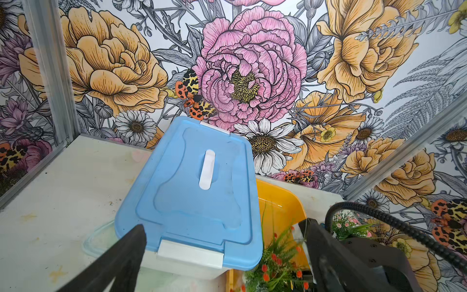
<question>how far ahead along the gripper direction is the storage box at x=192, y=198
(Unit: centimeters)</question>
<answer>15.9cm</answer>
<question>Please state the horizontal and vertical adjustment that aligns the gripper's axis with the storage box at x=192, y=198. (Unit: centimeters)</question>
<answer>6.6cm left, 13.2cm down</answer>
